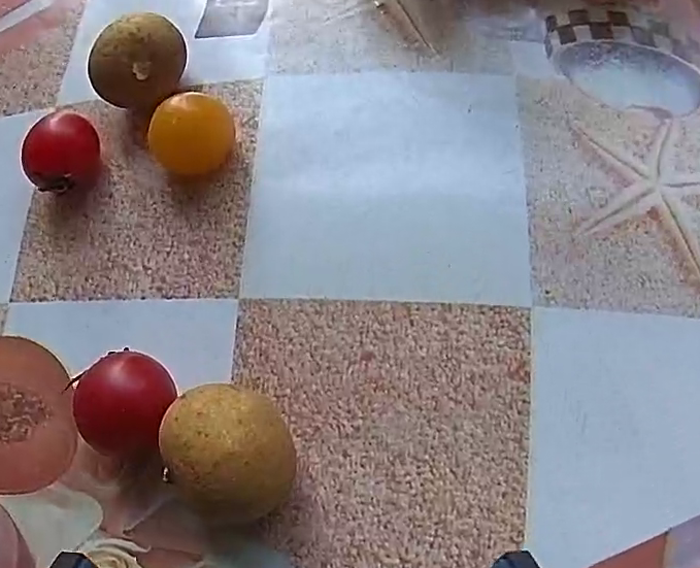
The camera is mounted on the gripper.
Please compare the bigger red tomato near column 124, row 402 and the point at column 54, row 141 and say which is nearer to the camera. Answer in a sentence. That's the bigger red tomato near column 124, row 402.
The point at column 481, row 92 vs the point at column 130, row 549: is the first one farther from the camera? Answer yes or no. Yes.
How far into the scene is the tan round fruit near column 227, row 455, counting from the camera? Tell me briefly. Maybe 11.0 centimetres.
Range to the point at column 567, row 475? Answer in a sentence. Its depth is about 12.5 centimetres.
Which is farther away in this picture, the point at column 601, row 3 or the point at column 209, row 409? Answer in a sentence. The point at column 601, row 3 is farther.
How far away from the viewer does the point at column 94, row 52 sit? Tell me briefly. Close to 15.2 centimetres.
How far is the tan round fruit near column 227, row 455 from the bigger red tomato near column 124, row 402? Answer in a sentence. It's about 2.7 centimetres.
